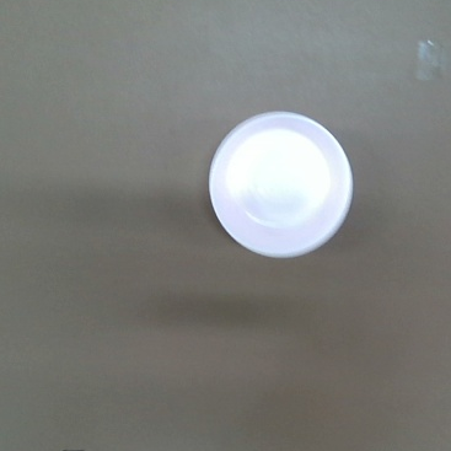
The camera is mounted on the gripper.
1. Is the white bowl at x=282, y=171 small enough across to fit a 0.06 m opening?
no
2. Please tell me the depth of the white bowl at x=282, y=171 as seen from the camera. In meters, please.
0.439
